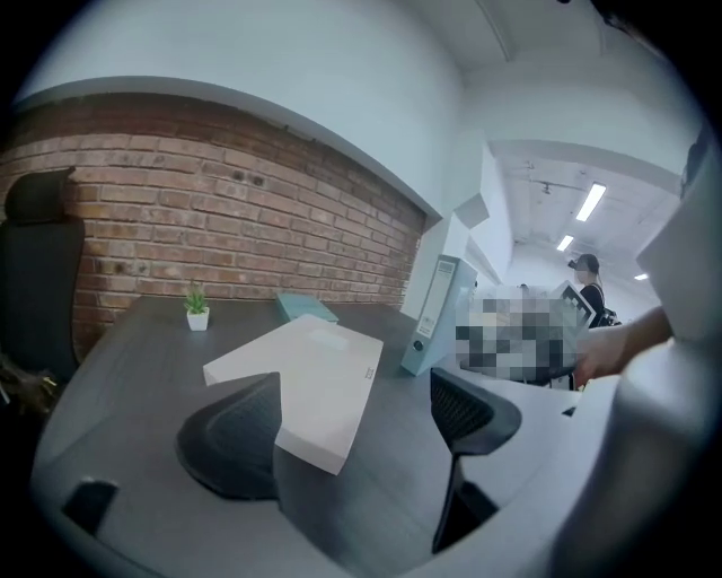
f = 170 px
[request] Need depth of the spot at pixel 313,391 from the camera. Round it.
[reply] 23 cm
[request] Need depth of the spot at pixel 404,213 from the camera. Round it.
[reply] 100 cm
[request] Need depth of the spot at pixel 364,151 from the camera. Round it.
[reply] 56 cm
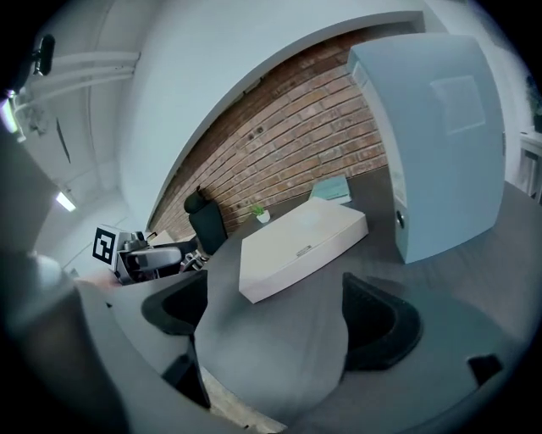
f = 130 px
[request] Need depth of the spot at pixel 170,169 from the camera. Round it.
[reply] 91 cm
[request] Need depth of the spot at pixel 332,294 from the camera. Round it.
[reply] 20 cm
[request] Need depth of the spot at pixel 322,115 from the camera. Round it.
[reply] 50 cm
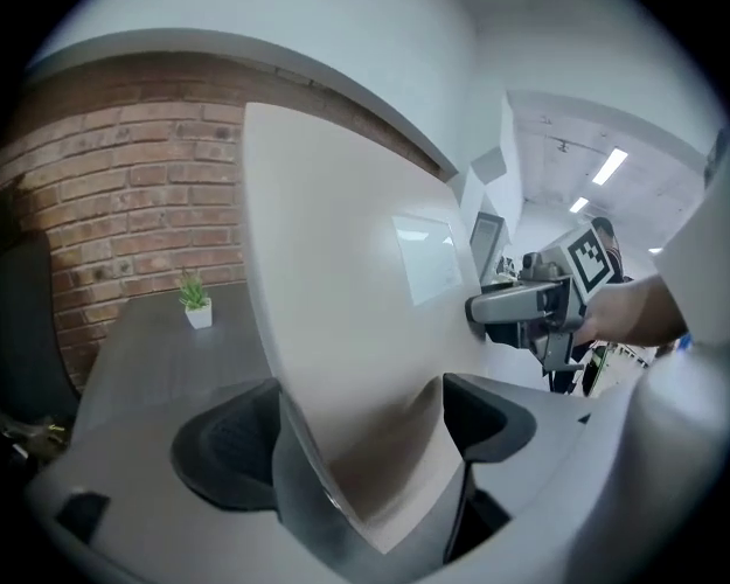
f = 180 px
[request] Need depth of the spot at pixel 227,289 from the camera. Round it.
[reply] 45 cm
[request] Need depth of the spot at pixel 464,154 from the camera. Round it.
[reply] 83 cm
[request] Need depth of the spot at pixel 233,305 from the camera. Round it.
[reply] 39 cm
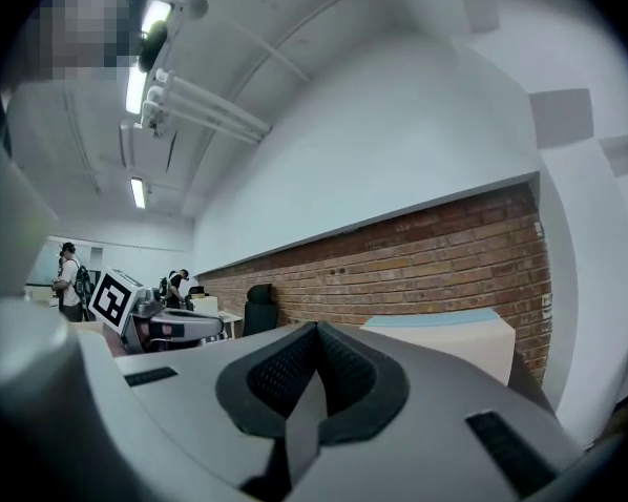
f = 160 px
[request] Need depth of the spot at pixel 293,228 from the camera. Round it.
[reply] 107 cm
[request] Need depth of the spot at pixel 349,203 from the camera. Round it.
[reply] 80 cm
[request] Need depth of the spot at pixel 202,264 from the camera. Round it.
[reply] 281 cm
